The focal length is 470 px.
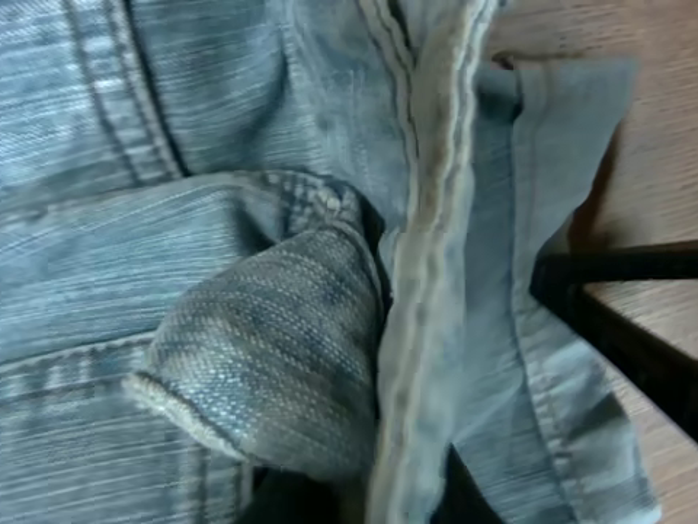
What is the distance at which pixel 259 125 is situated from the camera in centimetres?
14.3

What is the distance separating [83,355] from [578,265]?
0.16 meters

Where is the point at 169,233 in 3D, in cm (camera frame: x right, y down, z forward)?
(-5.3, -0.8, 14.3)

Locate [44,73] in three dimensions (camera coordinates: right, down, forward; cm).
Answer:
(-7.9, -4.9, 12.6)

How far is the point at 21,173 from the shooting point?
13.1cm

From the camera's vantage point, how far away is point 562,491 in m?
0.20

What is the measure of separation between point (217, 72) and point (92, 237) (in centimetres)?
5.9

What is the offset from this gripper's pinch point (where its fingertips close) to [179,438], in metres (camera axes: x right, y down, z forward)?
(-0.060, 0.024, 0.063)

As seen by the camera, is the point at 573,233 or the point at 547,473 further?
the point at 547,473

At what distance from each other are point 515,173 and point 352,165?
0.06m

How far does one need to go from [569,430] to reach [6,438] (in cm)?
20.7

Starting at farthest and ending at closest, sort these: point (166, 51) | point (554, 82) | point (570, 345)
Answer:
point (570, 345), point (554, 82), point (166, 51)

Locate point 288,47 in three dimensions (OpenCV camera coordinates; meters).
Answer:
(-0.017, -0.063, 0.139)

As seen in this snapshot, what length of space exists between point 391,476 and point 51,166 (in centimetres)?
12.1

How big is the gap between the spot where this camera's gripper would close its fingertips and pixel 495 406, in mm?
112

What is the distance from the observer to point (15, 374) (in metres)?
0.14

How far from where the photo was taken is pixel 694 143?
186 millimetres

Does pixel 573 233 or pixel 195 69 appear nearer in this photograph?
pixel 195 69

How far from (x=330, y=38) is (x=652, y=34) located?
0.408ft

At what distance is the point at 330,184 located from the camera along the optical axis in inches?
5.97

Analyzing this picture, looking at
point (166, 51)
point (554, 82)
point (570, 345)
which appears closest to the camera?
point (166, 51)

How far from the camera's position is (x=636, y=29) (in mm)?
167

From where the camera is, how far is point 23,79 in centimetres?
12.6

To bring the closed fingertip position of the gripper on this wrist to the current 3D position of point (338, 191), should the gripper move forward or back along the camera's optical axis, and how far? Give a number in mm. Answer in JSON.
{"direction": "forward", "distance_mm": 57}

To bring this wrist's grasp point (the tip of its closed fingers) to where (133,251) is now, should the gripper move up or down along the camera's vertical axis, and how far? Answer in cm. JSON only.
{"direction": "up", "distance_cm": 3.7}

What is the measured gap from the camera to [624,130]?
0.18m
